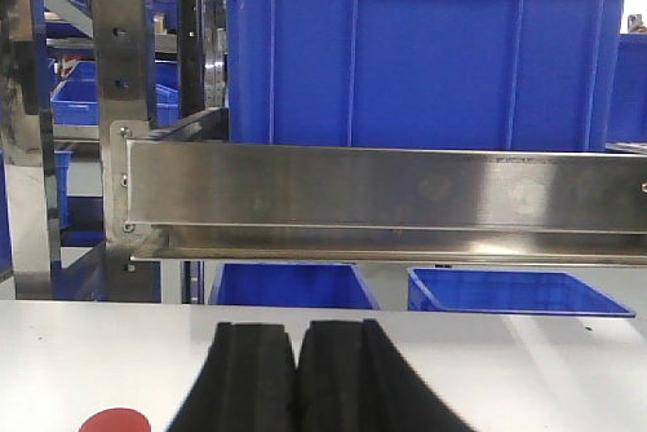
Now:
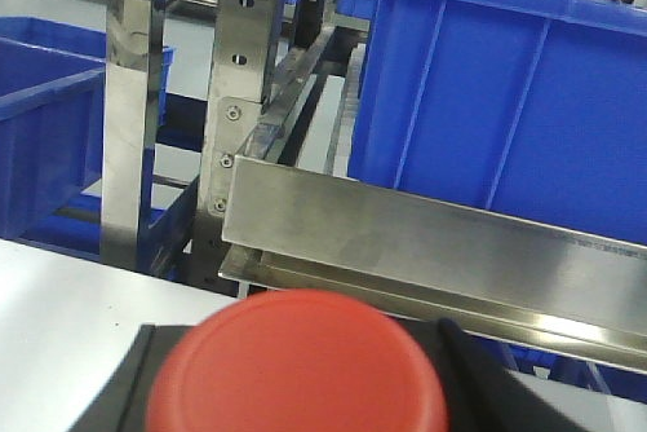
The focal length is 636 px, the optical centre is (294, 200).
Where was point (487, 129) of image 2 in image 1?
[334, 80]
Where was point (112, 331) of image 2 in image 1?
[36, 343]
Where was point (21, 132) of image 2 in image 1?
out of view
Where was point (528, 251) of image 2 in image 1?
[392, 175]
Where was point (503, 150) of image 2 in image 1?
[350, 94]
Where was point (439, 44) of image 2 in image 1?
[278, 15]
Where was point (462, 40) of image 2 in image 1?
[296, 9]
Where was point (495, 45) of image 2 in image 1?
[322, 9]
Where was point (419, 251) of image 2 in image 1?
[303, 195]
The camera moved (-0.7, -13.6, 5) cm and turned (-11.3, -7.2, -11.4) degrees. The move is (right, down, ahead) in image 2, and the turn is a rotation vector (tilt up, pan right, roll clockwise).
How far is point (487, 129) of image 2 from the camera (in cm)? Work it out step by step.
In image 1: (334, 80)
Lens distortion: small
Corrected for the turn = (334, 80) rotated by (11.3, 7.2, 11.4) degrees = (458, -40)
Shift in y = -40 − 129 = -169 px
Pixels from centre = -40 − 200 = -240 px
Depth = (focal length × move down − pixels from centre × move ahead) ÷ shift = (636 × (-13.6) − (-240) × 5) ÷ (-169) = (-8649.6 − (-1200)) ÷ (-169) = -7449.6 ÷ (-169) = 44.1 cm
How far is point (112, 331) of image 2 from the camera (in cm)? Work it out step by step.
In image 1: (36, 343)
Lens distortion: small
Corrected for the turn = (36, 343) rotated by (11.3, 7.2, 11.4) degrees = (119, 170)
Shift in y = 170 − 331 = -161 px
Pixels from centre = 170 − 200 = -30 px
Depth = (focal length × move down − pixels from centre × move ahead) ÷ shift = (636 × (-13.6) − (-30) × 5) ÷ (-161) = (-8649.6 − (-150)) ÷ (-161) = -8499.6 ÷ (-161) = 52.8 cm
